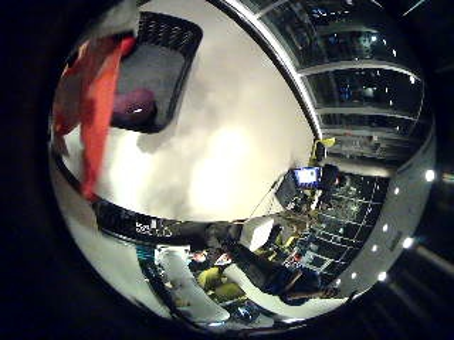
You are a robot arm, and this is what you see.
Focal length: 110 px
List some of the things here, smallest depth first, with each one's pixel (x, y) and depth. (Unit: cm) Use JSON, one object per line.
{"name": "white table", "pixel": [240, 126], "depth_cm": 45.7}
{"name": "computer monitor", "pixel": [304, 176], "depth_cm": 79.3}

